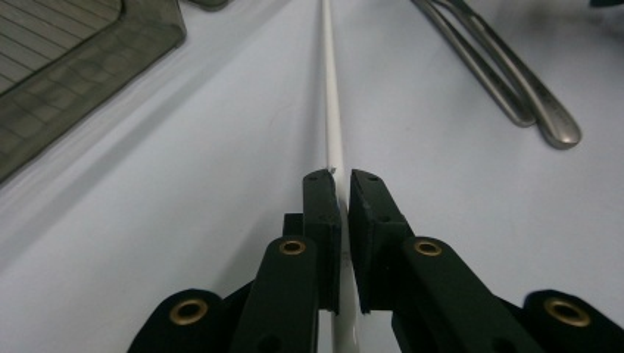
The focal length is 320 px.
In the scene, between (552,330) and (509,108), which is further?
(509,108)

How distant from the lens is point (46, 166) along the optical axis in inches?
5.51

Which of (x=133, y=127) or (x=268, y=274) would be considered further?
(x=133, y=127)

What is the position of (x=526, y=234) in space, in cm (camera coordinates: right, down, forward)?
(9.5, 2.6, 14.1)

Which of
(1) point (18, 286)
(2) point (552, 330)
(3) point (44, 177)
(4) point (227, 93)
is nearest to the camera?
(2) point (552, 330)

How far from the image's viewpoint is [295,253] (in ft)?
0.221

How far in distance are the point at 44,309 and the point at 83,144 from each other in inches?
2.83

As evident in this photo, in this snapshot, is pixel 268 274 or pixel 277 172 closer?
pixel 268 274

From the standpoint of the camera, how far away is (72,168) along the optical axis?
0.462ft

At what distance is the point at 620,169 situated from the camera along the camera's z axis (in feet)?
0.533

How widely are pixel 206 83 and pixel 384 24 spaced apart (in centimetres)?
12.2

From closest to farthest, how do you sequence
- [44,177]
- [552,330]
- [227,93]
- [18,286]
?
[552,330] → [18,286] → [44,177] → [227,93]

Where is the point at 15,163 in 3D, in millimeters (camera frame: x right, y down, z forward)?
(-124, -5, 133)

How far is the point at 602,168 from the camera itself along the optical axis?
0.162m

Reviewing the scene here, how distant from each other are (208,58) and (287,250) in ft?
0.495

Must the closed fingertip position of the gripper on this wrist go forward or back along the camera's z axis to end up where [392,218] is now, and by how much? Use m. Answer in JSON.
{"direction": "back", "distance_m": 0.037}

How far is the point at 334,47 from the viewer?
0.195m

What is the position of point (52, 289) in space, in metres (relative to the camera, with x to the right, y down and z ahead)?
(-0.095, 0.041, 0.116)

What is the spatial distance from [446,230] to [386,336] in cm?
5.6

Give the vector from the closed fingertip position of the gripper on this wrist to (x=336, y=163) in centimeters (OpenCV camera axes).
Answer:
(0.0, -1.2, 0.7)

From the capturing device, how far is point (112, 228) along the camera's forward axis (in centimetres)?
12.9

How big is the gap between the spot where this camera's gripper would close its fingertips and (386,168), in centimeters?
4.9

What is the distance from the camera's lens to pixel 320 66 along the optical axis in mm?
186

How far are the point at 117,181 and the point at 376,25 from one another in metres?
0.177

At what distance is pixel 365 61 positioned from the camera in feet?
0.627

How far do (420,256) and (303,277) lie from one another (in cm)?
2.4

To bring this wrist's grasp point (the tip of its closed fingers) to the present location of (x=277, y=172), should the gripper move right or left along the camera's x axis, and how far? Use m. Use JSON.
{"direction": "left", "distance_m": 0.026}
